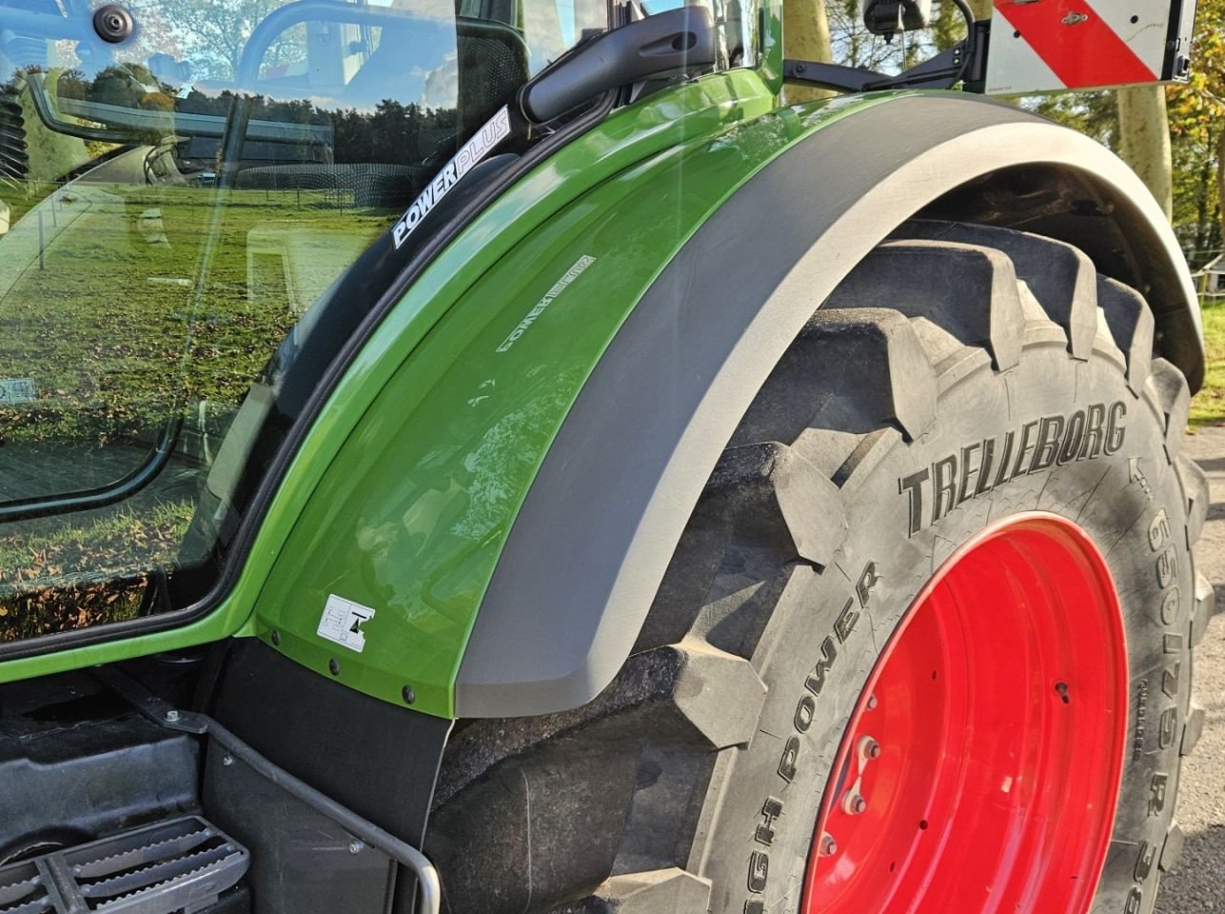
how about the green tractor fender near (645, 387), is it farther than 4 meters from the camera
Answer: No
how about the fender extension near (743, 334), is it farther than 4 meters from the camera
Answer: No
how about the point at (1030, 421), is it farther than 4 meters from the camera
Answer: No
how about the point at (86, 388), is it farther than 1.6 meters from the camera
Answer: Yes
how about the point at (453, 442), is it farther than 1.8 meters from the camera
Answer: Yes
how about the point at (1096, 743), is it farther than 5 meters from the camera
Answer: No
